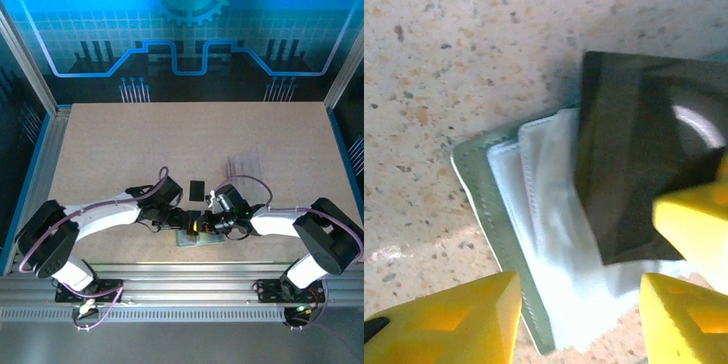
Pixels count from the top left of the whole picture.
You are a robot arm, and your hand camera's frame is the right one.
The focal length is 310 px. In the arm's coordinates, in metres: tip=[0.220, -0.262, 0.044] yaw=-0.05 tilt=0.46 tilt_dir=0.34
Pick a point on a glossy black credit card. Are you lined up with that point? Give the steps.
Glossy black credit card: pixel (639, 144)
Spot straight below the gripper: (548, 242)
Gap right in the picture: about 0.030 m
Gap up in the picture: about 0.039 m
Picture right, in the arm's axes = (cos(yaw), sin(yaw)) = (cos(-0.05), sin(-0.05)) = (0.999, -0.050)
Picture up, in the arm's axes = (-sin(yaw), cos(yaw)) = (0.050, 0.999)
Move = gap right * picture right + gap up * picture up = 0.030 * (0.999, -0.050) + 0.039 * (0.050, 0.999) = (0.032, 0.037) m
Target = tip + move = (0.220, -0.262) + (0.032, 0.037) = (0.252, -0.225) m
Length of the move = sqrt(0.032^2 + 0.037^2) = 0.049 m
Lined up (within 0.02 m)? 0.049 >= 0.02, so no
